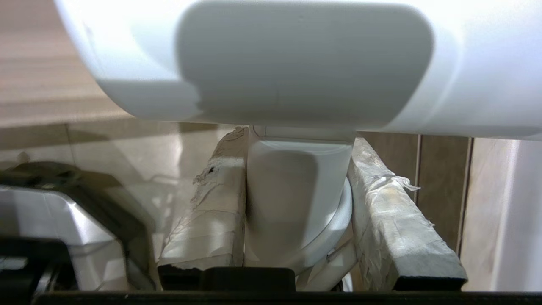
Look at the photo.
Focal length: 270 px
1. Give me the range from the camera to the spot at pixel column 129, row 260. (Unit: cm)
56.8
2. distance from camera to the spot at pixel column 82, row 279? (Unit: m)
0.524
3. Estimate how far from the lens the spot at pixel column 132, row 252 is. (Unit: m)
0.601
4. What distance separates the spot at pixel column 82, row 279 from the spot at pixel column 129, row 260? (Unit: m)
0.084
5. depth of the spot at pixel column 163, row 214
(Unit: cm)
75.3
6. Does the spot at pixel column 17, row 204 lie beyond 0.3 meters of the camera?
Yes.
